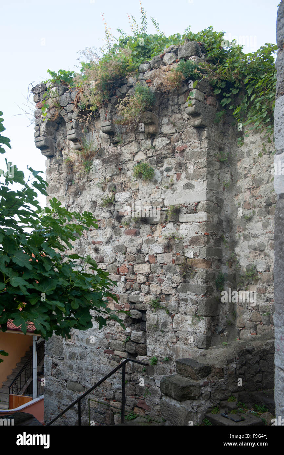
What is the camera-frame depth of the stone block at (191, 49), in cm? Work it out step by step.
Edges: (178, 50), (201, 50)
Actual span across the line of sight: about 30.1 cm
Span in the image = 201 - 178 = 23 px
Focal length: about 380 px
Distance from the camera = focal length * actual span / span in the image = 380 * 30.1 / 23 = 497.3 cm
